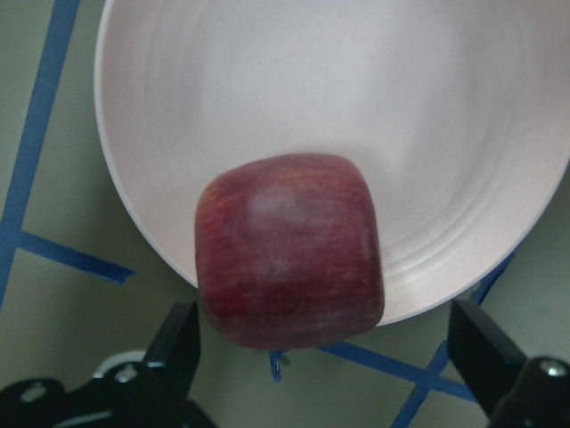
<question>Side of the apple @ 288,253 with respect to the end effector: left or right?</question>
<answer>Left.</answer>
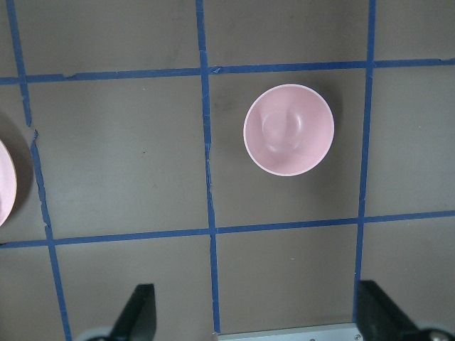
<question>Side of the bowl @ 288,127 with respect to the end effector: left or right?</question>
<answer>Right.</answer>
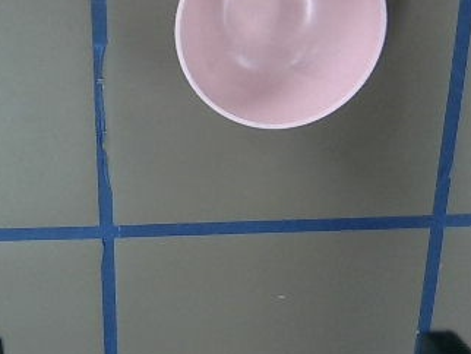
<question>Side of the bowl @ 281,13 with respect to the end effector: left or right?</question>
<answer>Right.</answer>
